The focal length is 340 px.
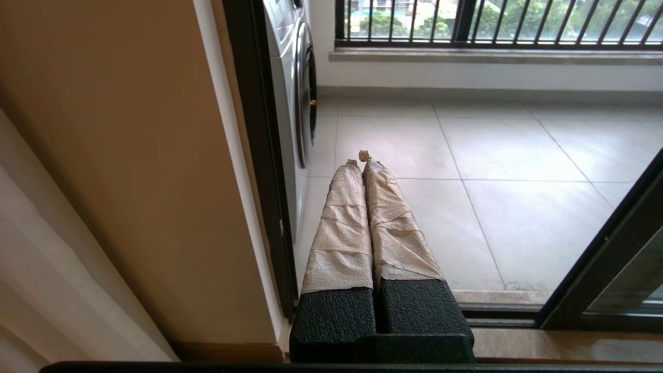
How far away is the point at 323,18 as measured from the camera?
1.902 meters

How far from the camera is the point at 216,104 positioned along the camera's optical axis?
43.1 centimetres

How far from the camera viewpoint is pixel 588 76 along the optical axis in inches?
80.07

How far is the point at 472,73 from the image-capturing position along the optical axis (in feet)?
6.714

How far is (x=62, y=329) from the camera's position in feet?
1.709

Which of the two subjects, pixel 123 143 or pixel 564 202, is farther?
pixel 564 202

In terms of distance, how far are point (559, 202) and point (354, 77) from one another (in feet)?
4.290

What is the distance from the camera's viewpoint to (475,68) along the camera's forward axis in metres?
2.026

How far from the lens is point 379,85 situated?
212.6 centimetres

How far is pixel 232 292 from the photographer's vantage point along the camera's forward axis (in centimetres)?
72.0

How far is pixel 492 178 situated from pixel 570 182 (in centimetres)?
34.7

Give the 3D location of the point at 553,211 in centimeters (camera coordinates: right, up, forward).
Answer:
(90.9, -9.2, 140.5)

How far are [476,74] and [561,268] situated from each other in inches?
51.27

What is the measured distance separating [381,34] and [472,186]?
1115 mm

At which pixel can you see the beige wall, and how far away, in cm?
(130, 156), 48.2 cm

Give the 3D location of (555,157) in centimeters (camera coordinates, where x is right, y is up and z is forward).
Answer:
(110.6, 16.3, 169.8)

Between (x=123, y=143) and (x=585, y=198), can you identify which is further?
(x=585, y=198)

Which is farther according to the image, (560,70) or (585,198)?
(560,70)
